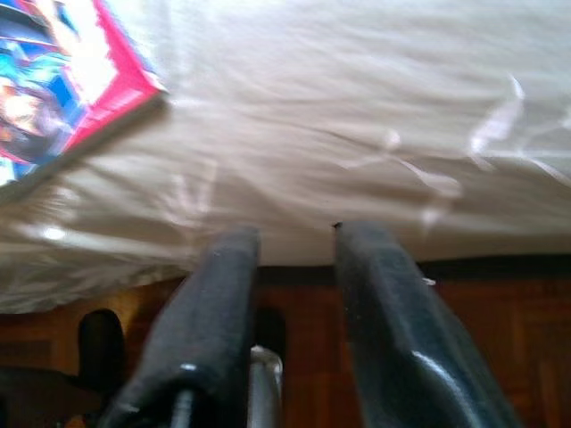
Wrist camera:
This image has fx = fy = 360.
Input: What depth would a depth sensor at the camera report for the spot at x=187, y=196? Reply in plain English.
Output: The photo places the spot at x=187, y=196 at a depth of 280 millimetres.
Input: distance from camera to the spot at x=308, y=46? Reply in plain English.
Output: The estimated depth of the spot at x=308, y=46 from the camera is 277 millimetres.
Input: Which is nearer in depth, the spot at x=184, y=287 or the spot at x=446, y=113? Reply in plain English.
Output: For the spot at x=184, y=287 versus the spot at x=446, y=113, closer to the camera is the spot at x=184, y=287.
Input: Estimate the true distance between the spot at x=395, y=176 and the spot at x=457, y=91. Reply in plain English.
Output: The distance of the spot at x=395, y=176 from the spot at x=457, y=91 is about 81 millimetres.
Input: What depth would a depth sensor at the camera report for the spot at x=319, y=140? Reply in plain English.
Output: The depth at the spot at x=319, y=140 is 273 millimetres.
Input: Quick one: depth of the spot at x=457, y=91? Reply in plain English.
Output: In camera coordinates, the spot at x=457, y=91 has a depth of 276 millimetres.
